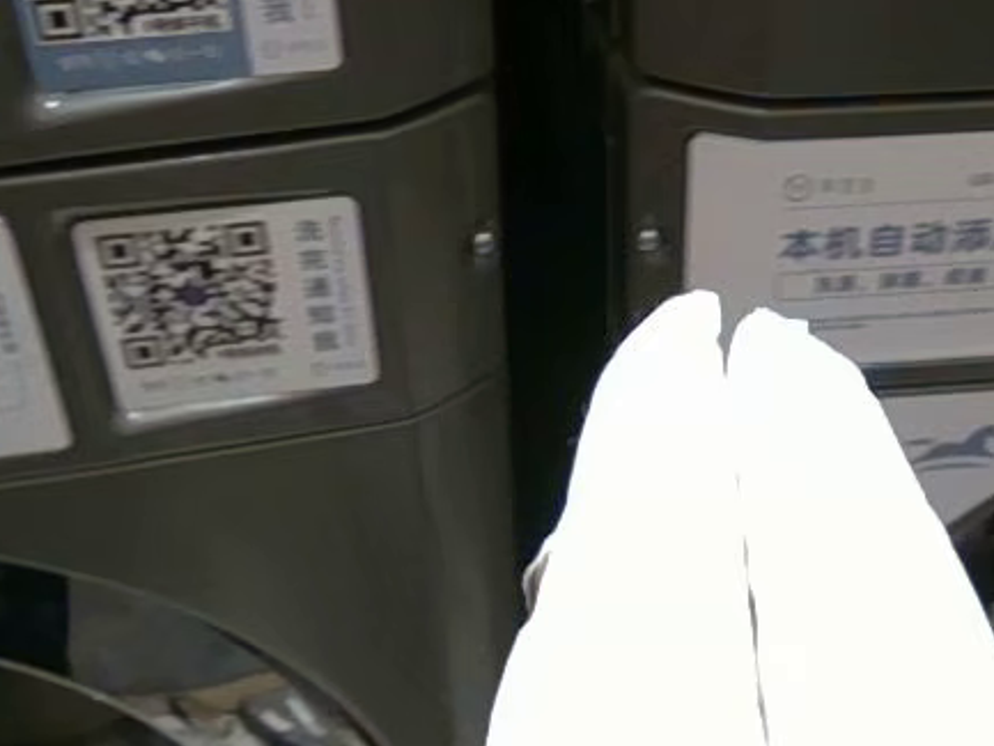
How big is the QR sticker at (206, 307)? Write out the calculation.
Real size ≈ 10.2 cm
Edges: (96, 324), (369, 283)
Size in pixels = √((369 - 96)² + (324 - 283)²) = 276 px
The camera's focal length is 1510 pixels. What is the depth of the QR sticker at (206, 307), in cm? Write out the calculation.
Distance = focal length × real size / size in pixels = 1510 × 10.2 / 276 = 55.8 cm
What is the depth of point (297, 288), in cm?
56.9
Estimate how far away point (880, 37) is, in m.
0.525
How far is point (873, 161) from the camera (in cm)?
56.0
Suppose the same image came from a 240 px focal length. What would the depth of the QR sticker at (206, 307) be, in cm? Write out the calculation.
Distance = focal length × real size / size in pixels = 240 × 10.2 / 276 = 8.9 cm
